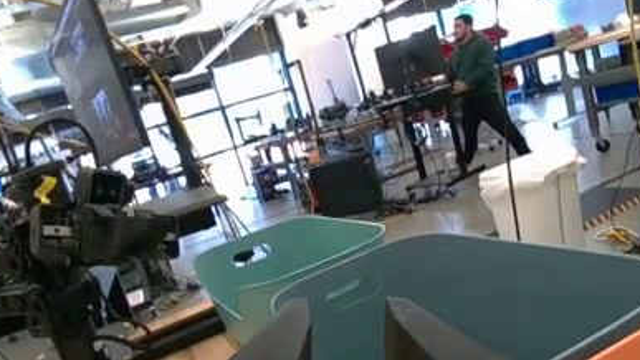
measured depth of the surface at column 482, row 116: 449.5 centimeters.
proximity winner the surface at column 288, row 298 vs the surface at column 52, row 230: The surface at column 288, row 298.
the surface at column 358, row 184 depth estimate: 478.1 centimeters.
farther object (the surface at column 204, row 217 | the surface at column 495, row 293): The surface at column 204, row 217.
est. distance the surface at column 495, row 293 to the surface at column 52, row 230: 45.0 centimeters.
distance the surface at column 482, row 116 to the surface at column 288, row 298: 427.9 centimeters.
